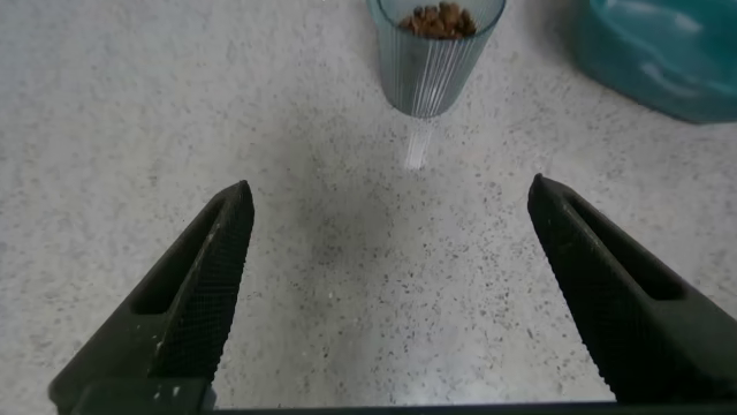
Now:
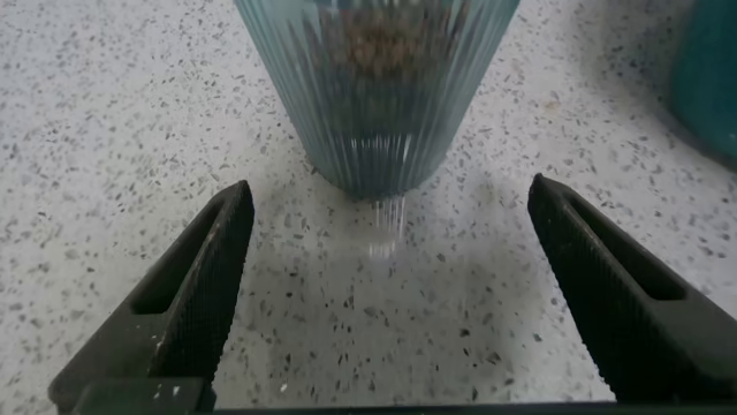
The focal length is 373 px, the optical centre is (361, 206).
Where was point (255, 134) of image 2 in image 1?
[354, 90]
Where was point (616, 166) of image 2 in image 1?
[546, 89]
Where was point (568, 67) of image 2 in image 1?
[521, 35]
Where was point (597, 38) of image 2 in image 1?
[537, 16]
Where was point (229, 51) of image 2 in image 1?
[326, 42]
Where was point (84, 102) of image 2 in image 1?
[250, 80]
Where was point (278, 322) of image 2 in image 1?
[388, 179]
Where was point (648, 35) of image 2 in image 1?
[565, 12]
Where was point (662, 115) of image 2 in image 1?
[570, 59]
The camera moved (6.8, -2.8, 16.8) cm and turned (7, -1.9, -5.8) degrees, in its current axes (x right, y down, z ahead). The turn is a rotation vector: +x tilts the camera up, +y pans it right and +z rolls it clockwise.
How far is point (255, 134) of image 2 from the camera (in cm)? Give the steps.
Same point in image 1: (354, 90)
Lens distortion: small
Corrected for the turn = (354, 90) rotated by (-7, 1.9, 5.8) degrees = (376, 139)
Parallax in x = 376 - 255 = 121 px
Pixels from centre = 376 - 361 = 15 px
Depth = (focal length × move right - pixels from centre × move ahead) / parallax = (373 × 6.8 - 15 × 16.8) / 121 = (2536.4 - 252) / 121 = 2284.4 / 121 = 18.9 cm
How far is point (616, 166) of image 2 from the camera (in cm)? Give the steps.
Same point in image 1: (546, 89)
Lens distortion: small
Corrected for the turn = (546, 89) rotated by (-7, 1.9, 5.8) degrees = (565, 155)
Parallax in x = 565 - 616 = -51 px
Pixels from centre = 565 - 361 = 204 px
Depth = (focal length × move right - pixels from centre × move ahead) / parallax = (373 × 6.8 - 204 × 16.8) / (-51) = (2536.4 - 3427.2) / (-51) = -890.8 / (-51) = 17.5 cm
